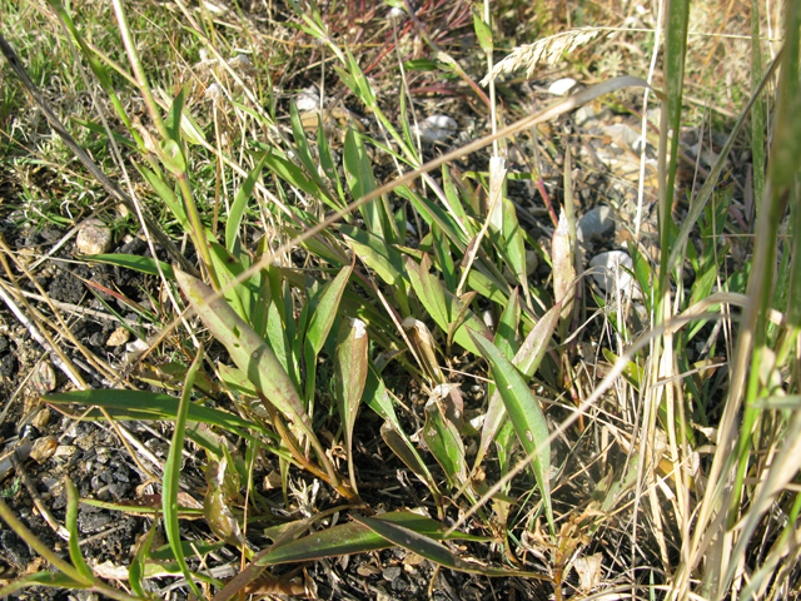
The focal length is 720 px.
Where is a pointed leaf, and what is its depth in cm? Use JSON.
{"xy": [521, 417], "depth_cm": 33.5}
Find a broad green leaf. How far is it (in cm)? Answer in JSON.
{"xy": [357, 539], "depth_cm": 32.8}
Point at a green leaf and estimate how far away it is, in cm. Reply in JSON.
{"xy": [153, 407], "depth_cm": 30.7}
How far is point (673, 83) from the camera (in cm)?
26.0
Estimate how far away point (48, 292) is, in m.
0.434
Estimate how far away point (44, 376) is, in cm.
40.2
